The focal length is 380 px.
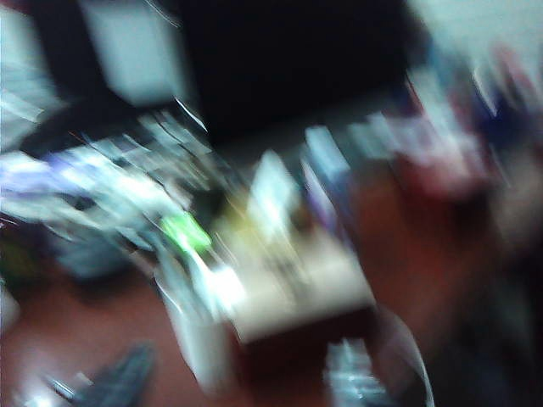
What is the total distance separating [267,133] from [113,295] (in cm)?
41.0

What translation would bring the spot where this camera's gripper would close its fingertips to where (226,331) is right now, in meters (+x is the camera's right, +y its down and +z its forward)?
(-0.042, 0.096, 0.302)

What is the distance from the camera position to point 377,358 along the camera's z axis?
44.2 cm

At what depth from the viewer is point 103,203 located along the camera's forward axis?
0.921m

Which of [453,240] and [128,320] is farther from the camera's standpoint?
[453,240]

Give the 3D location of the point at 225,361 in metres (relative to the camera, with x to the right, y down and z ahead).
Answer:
(-0.054, 0.169, 0.410)

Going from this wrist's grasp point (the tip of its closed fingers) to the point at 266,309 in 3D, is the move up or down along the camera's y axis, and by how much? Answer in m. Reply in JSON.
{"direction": "down", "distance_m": 0.075}

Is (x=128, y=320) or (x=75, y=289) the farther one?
(x=75, y=289)

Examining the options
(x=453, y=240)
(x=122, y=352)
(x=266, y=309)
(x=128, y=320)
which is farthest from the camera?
(x=453, y=240)

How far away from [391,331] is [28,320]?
54.0cm

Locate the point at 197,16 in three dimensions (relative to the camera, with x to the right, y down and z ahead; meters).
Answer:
(-0.140, -0.330, 0.689)

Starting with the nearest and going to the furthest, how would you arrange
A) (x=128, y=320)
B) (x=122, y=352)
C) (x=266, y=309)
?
1. (x=266, y=309)
2. (x=122, y=352)
3. (x=128, y=320)

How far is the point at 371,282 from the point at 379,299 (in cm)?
4.4

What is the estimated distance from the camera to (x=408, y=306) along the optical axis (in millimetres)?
523

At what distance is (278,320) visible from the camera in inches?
15.31

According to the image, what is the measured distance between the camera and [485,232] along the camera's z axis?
656mm

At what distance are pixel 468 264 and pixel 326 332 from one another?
0.316m

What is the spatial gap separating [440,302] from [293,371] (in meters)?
0.241

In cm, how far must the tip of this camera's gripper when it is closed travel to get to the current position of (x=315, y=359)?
33.8

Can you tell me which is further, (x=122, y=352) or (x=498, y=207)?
(x=498, y=207)

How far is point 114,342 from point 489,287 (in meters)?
0.522

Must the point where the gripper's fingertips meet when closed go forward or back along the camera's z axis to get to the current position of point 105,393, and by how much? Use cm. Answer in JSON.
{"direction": "back", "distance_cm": 2.2}

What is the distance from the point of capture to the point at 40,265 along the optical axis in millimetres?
661

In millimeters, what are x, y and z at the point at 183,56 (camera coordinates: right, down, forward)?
(-167, -263, 698)

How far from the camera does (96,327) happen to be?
561 millimetres

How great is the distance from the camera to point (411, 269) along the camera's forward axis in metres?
0.604

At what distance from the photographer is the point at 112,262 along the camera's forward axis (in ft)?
2.081
